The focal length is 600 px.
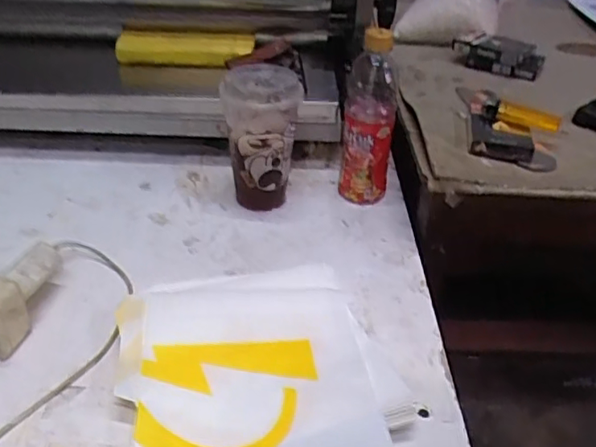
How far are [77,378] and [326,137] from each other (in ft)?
1.460

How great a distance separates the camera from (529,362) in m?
1.419

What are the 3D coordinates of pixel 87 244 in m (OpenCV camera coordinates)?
(-0.223, 0.023, 0.624)

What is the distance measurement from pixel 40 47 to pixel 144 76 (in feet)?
0.571

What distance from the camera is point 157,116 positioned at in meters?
0.775

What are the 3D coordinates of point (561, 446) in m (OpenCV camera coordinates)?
(0.542, 0.459, 1.255)

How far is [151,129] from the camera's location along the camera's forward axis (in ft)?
2.588

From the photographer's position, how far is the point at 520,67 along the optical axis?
32.87 inches

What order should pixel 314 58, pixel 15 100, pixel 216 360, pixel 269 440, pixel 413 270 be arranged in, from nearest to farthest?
1. pixel 269 440
2. pixel 216 360
3. pixel 413 270
4. pixel 15 100
5. pixel 314 58

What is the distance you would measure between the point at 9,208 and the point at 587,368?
1293 mm

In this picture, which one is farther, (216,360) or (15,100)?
(15,100)

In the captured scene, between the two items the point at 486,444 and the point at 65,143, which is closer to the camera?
the point at 65,143

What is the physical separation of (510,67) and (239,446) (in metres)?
0.647

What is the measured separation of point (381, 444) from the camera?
40.7cm

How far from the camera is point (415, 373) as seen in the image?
50.0 centimetres

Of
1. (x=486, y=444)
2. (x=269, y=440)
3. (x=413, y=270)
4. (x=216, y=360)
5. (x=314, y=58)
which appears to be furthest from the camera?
(x=486, y=444)

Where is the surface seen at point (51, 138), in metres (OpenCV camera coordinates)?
(-0.338, -0.116, 0.805)

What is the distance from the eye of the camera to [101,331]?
0.521 m

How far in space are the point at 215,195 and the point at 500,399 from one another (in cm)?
92.7

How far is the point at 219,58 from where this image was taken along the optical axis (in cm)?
81.5

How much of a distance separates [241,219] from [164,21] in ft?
1.189

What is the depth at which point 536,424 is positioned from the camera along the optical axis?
128.7 cm

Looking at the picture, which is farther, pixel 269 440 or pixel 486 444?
pixel 486 444
